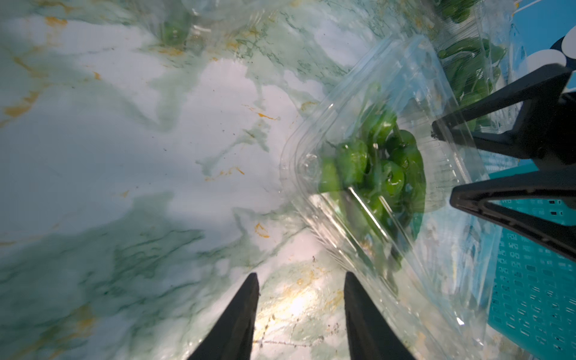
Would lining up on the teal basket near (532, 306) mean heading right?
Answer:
yes
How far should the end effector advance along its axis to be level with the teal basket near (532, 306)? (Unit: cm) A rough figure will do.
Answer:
8 cm
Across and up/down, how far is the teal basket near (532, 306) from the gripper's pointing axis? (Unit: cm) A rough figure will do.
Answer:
28 cm to the right / 16 cm down
